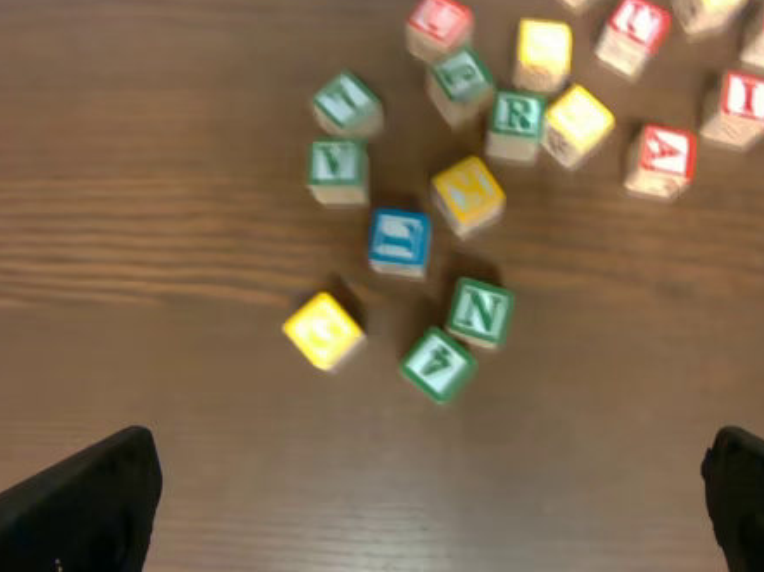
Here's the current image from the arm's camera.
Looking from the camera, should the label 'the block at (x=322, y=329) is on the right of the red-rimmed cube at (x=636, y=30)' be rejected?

Yes

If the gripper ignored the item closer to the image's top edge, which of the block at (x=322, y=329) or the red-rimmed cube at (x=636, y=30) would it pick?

The block

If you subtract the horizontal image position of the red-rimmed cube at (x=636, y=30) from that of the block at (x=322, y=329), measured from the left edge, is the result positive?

No

